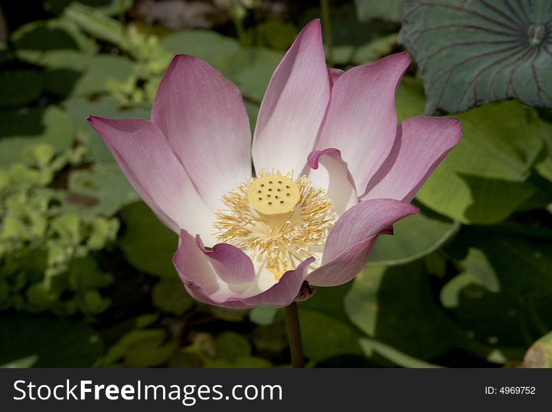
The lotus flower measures 7 inches across.
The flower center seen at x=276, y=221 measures 3 inches across.
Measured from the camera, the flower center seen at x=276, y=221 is 22 inches away.
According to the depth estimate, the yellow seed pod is 22 inches from the camera.
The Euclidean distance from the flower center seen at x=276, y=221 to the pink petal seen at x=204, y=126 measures 3 inches.
